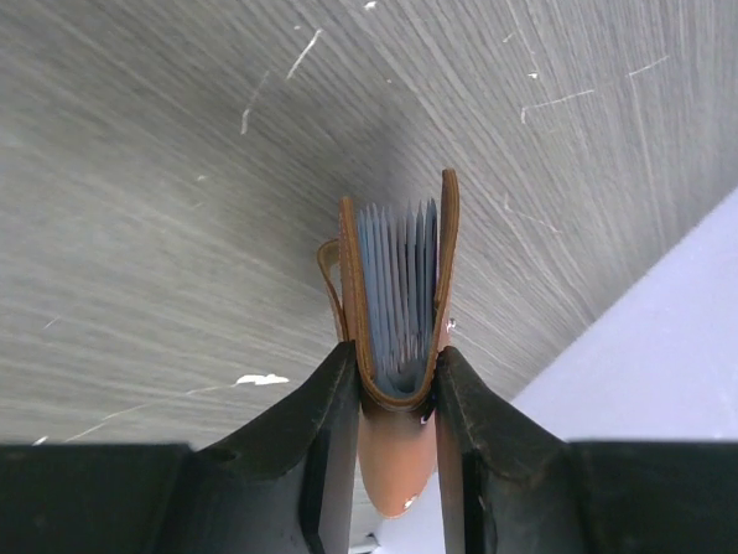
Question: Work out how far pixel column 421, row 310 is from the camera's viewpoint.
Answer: approx. 14.2 cm

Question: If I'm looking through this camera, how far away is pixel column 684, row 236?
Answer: approx. 43.9 cm

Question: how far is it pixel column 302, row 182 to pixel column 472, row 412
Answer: approx. 12.1 cm

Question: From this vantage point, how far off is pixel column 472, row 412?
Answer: approx. 9.2 cm

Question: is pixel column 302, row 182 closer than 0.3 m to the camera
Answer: yes

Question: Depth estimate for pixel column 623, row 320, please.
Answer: approx. 45.4 cm

